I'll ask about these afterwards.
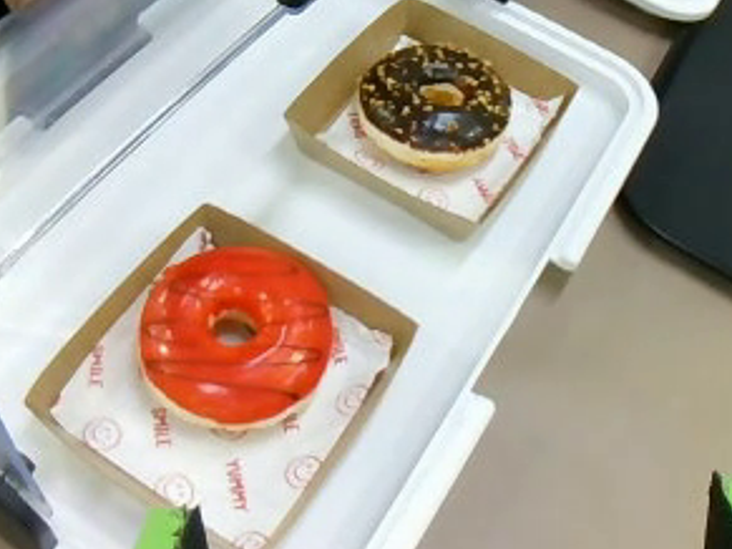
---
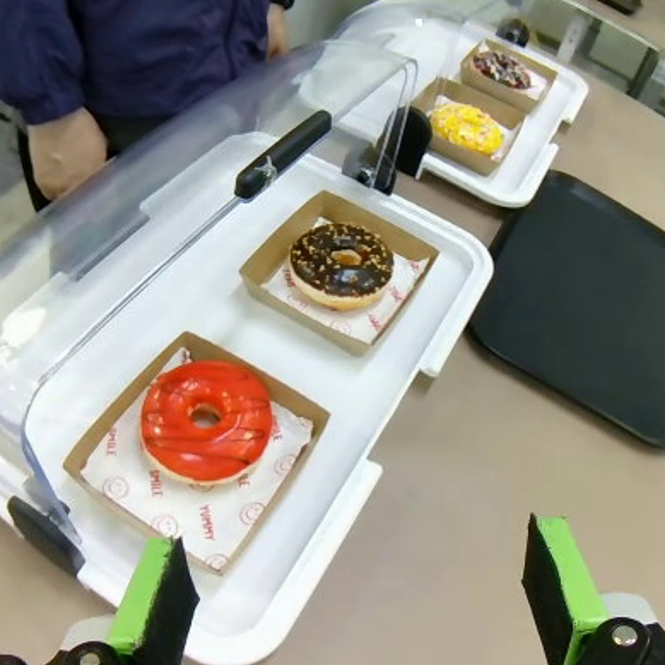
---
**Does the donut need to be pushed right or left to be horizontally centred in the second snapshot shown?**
right

